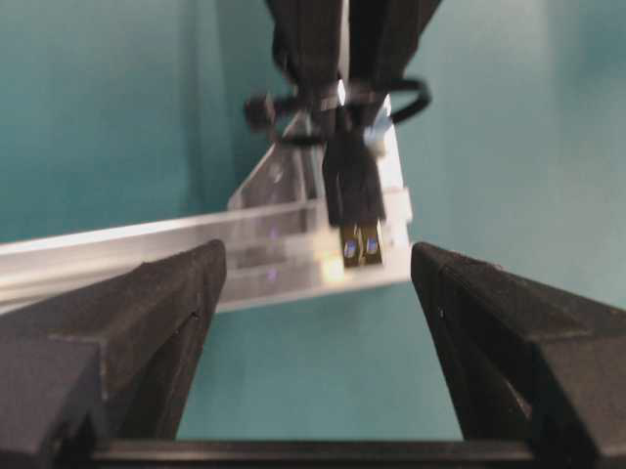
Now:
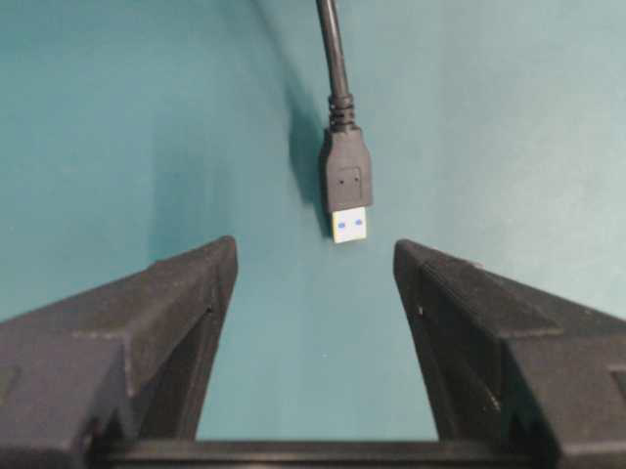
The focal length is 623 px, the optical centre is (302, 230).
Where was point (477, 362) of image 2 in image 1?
on the gripper
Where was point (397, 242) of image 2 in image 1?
moved
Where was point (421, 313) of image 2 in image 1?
on the gripper
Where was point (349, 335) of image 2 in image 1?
out of view
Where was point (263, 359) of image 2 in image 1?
out of view
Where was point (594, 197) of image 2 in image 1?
out of view
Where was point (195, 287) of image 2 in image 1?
on the gripper
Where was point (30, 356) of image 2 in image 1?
on the gripper
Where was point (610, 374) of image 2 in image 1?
on the gripper
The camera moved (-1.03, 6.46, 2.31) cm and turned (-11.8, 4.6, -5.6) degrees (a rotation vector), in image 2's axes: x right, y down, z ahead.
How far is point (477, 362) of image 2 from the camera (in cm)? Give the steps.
In image 1: it moves with the camera, so can't triangulate
Depth ~ 11.3 cm
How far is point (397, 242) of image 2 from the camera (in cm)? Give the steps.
In image 1: it moved, so can't triangulate
Depth ~ 16.5 cm
